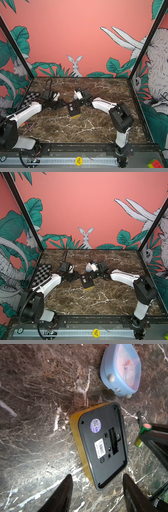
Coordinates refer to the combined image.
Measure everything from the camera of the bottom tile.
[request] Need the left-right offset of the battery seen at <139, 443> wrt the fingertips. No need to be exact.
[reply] Right 7 centimeters.
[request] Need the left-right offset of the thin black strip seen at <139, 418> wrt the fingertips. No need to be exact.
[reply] Right 14 centimeters.
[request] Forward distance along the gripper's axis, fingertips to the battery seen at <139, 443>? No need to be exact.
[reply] About 7 centimeters.
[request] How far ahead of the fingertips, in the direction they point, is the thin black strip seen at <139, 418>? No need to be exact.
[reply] About 22 centimeters.
